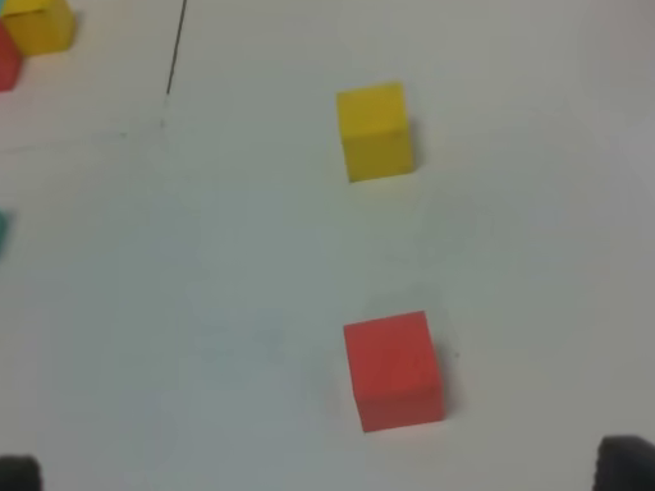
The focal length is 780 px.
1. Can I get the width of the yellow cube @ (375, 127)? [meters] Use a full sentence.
The true width of the yellow cube @ (375, 127) is 0.040 m.
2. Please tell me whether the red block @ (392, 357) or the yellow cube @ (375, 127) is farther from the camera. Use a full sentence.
Of the red block @ (392, 357) and the yellow cube @ (375, 127), the camera is farther from the yellow cube.
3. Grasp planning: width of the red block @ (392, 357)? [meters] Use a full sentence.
The red block @ (392, 357) has a width of 0.040 m.
